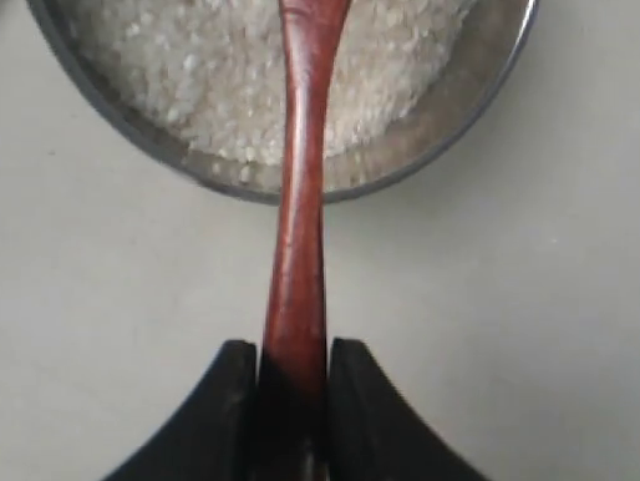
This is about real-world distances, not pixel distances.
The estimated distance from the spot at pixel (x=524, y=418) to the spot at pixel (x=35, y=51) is 0.262 metres.
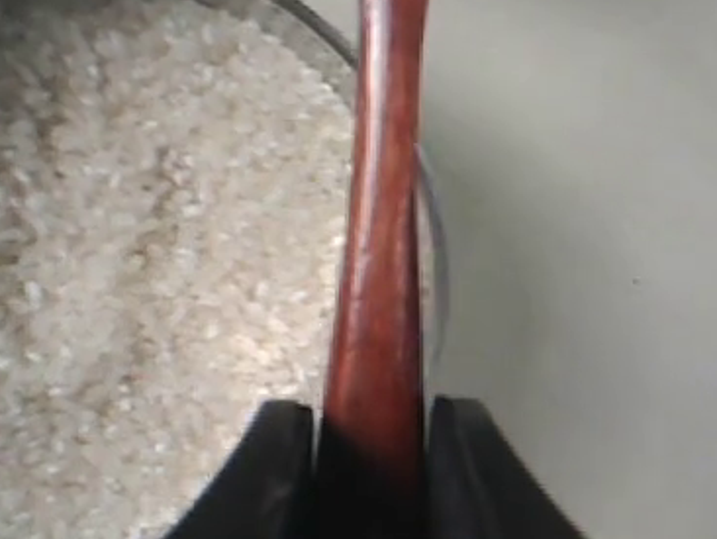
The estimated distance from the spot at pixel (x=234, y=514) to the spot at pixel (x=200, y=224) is 0.130 metres.
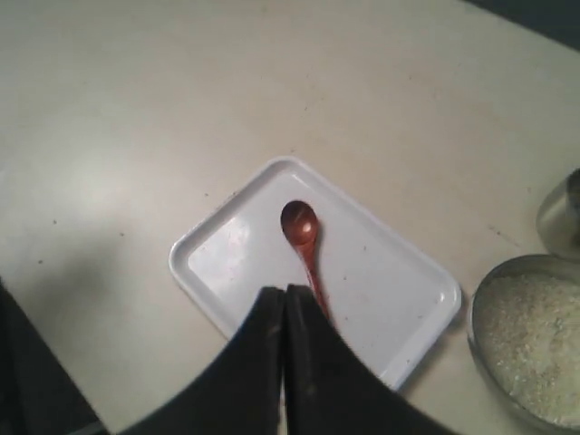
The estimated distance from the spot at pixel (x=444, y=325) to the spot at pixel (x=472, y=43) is 0.407 metres.
